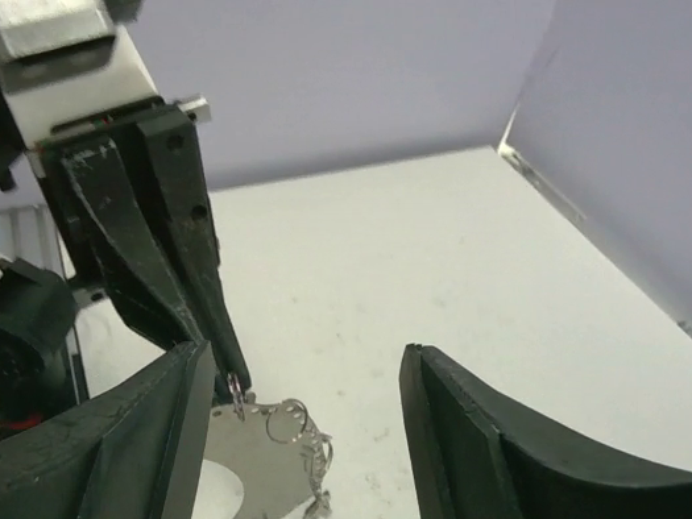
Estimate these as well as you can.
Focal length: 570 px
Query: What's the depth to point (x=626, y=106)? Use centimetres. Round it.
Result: It's roughly 81 centimetres from the lens.
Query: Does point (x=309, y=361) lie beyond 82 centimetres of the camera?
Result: No.
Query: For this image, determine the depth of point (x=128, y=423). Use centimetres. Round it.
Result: Looks like 9 centimetres.
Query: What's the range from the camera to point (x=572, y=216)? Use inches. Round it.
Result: Maybe 36 inches.
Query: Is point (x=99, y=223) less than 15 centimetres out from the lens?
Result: No.
